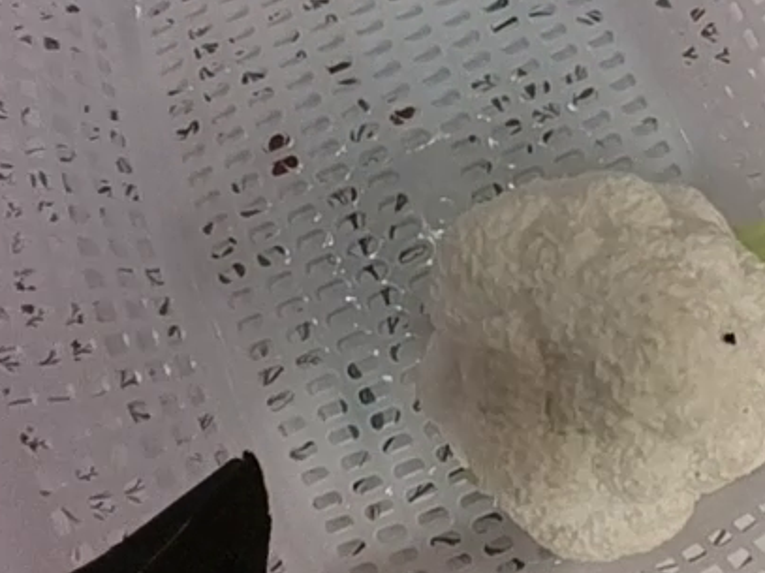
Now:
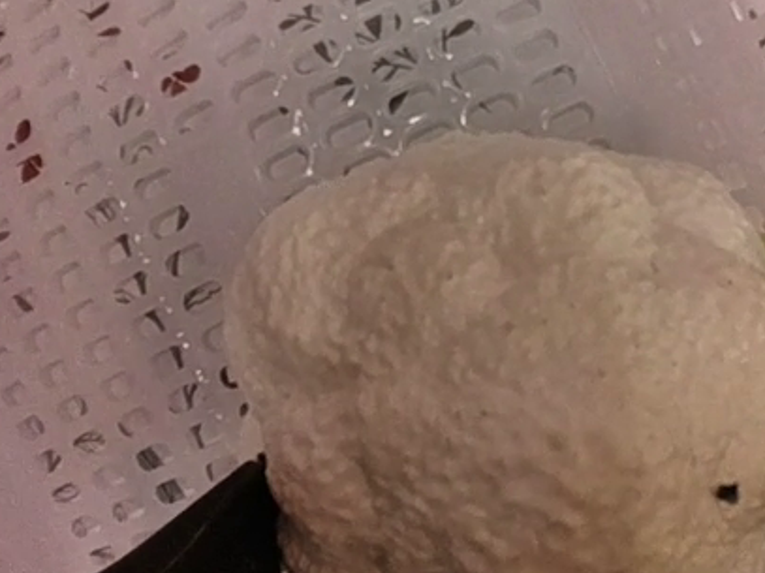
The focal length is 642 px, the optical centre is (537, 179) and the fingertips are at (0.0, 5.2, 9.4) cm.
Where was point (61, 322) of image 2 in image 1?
[300, 271]
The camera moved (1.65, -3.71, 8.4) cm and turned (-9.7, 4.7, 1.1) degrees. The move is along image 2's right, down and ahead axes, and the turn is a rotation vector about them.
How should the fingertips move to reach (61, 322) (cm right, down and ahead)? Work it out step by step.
Match in image 1: (300, 271)
Lens distortion: too large to triangulate
Depth by eye ≈ 12.6 cm
Right of the camera ≈ -11.8 cm
Down from the camera ≈ 3.5 cm
Offset = (right, down, depth) − fingertips = (-11.8, 3.5, 12.6) − (0.0, 5.2, 9.4) = (-11.8, -1.7, 3.2) cm
Between the fingers? no
